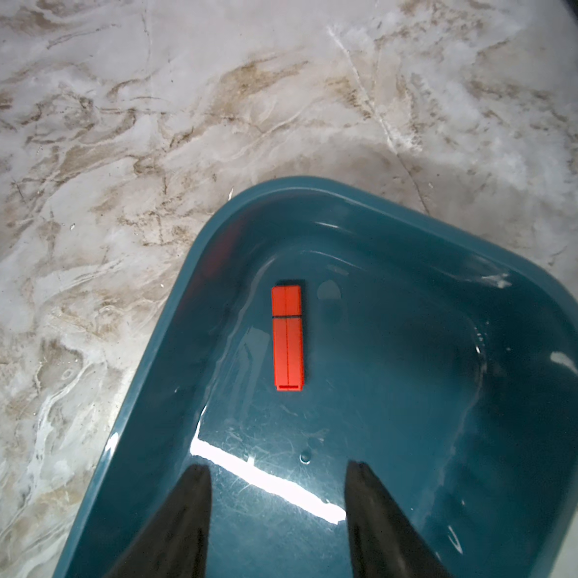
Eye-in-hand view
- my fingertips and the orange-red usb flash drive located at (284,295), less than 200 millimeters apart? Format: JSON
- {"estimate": true}
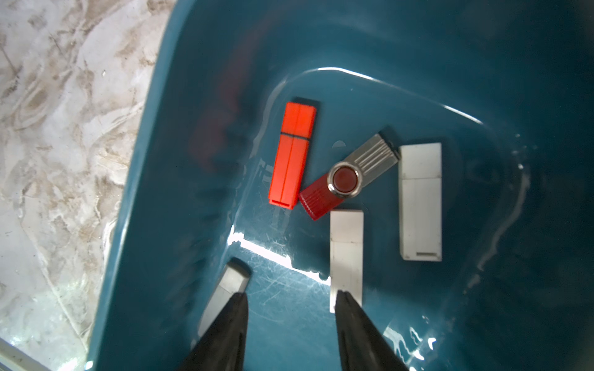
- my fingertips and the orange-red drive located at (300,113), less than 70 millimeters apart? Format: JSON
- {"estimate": false}
